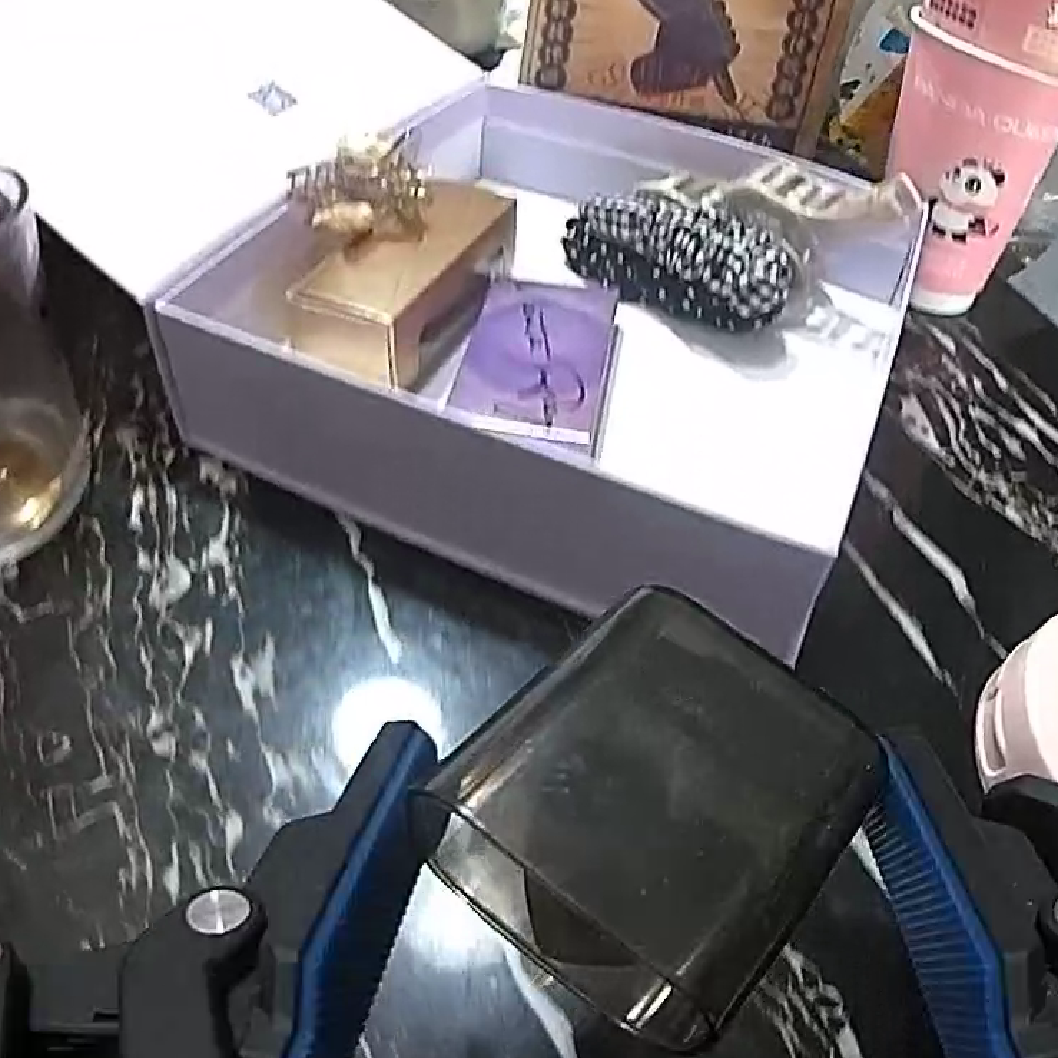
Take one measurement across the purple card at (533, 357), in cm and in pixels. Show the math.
Real size ≈ 5.4 cm
Edges: (468, 339), (609, 380)
Size in the image = √((609 - 468)² + (380 - 339)²) = 147 px
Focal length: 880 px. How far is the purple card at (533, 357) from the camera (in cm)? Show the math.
Distance from the camera = focal length · real size / size in the image = 880 · 5.4 / 147 = 32.3 cm
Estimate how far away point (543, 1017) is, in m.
0.180
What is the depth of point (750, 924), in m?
0.085
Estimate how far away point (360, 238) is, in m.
0.307
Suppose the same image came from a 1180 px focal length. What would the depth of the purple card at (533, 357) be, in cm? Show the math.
Distance from the camera = focal length · real size / size in the image = 1180 · 5.4 / 147 = 43.3 cm
